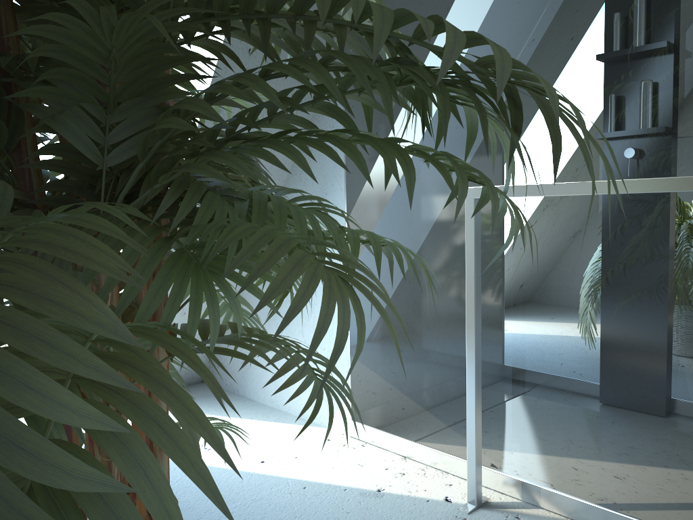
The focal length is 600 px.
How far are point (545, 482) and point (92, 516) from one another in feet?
5.16

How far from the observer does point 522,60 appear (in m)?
1.55

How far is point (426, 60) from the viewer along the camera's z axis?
70.0 inches

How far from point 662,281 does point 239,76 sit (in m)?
1.20

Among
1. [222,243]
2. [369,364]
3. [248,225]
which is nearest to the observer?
[222,243]

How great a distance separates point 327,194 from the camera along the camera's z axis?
2136 mm

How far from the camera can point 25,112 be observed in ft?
2.00

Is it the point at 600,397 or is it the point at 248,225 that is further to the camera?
the point at 600,397

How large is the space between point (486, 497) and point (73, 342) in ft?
5.35

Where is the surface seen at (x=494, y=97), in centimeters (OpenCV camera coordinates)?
(13, -14, 52)

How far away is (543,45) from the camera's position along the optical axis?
4.95 ft

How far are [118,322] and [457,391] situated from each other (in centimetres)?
159

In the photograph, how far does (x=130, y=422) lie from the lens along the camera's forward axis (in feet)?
7.68

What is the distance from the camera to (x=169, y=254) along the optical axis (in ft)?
1.97

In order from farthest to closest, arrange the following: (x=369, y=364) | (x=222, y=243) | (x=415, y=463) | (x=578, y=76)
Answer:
1. (x=369, y=364)
2. (x=415, y=463)
3. (x=578, y=76)
4. (x=222, y=243)

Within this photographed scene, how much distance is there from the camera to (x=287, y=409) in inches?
95.0

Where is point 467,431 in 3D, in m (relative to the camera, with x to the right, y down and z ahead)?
(0.33, 0.46, 1.61)

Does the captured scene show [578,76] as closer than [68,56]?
No

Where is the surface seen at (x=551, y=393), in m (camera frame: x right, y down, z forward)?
(0.53, 0.35, 1.57)

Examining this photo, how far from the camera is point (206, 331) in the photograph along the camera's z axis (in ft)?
2.28

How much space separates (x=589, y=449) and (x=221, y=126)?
1.37 metres

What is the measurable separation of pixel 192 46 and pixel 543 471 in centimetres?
162

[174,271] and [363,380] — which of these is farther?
[363,380]
